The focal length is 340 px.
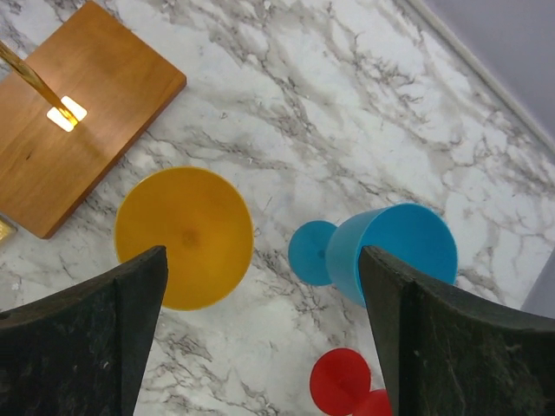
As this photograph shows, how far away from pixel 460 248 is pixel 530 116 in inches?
9.24

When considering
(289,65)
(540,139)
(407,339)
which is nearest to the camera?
(407,339)

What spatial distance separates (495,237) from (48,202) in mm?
530

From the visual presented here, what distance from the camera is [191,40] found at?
0.38 metres

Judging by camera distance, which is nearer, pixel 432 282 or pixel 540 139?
pixel 432 282

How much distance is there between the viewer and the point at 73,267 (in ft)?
1.09

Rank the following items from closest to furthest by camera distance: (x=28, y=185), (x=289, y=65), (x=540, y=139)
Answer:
1. (x=28, y=185)
2. (x=289, y=65)
3. (x=540, y=139)

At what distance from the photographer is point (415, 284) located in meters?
0.10

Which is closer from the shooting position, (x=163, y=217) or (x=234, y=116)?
(x=163, y=217)

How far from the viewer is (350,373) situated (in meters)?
0.39

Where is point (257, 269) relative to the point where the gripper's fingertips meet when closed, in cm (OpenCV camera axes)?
(-1.6, 4.8, 22.7)

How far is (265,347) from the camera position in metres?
0.37

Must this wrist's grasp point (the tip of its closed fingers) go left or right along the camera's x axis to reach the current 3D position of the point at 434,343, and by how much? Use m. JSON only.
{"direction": "right", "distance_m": 0.044}

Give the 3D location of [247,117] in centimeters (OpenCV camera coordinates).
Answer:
(-3.6, -10.5, 39.0)

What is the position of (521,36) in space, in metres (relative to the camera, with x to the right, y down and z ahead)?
(0.311, -0.221, 0.433)

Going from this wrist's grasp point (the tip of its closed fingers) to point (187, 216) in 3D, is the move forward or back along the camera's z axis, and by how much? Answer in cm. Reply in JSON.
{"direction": "forward", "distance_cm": 13.3}

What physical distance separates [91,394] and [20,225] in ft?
1.02

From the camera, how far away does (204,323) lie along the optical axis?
35.7cm

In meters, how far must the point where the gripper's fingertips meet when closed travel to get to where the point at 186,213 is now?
0.15

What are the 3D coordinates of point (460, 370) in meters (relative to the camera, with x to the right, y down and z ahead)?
(0.038, 0.033, 0.070)

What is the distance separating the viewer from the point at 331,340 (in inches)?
15.33

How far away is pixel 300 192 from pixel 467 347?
333mm

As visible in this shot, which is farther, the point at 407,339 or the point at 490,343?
the point at 407,339

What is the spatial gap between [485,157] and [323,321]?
12.52 inches

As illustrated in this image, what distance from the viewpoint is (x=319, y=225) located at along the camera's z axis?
15.57 inches

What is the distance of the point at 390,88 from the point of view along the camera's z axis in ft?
1.45

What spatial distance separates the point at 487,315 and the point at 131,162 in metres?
0.35
